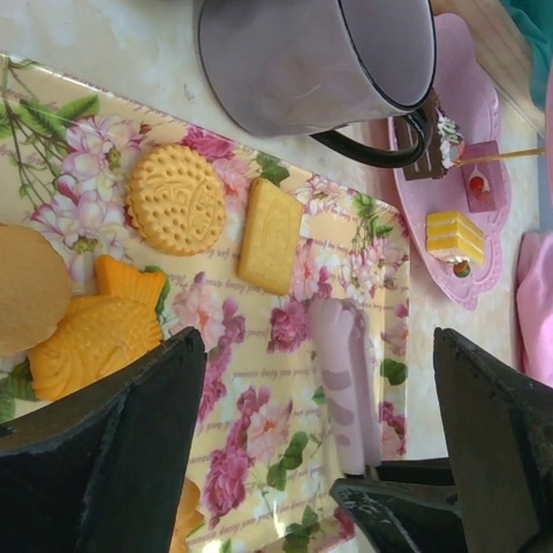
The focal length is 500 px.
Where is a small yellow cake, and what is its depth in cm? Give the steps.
Location: (454, 235)
Opposite edges: (455, 211), (455, 262)
Span in pixels = 262 - 211 = 51 px
Physical span ≈ 4.2 cm
Depth = focal length · physical span / span in pixels = 500 · 4.2 / 51 = 41.2 cm
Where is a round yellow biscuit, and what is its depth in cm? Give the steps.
Location: (175, 192)
Opposite edges: (176, 145), (176, 255)
Span in pixels = 255 - 145 = 110 px
Physical span ≈ 4.7 cm
Depth = focal length · physical span / span in pixels = 500 · 4.7 / 110 = 21.4 cm
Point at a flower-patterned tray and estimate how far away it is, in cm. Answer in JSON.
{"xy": [27, 143], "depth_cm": 17.6}
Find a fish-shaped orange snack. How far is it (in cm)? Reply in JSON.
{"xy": [107, 331], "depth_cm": 17.7}
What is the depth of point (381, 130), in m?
0.37
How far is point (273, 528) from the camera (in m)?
0.26
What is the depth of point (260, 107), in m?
0.24
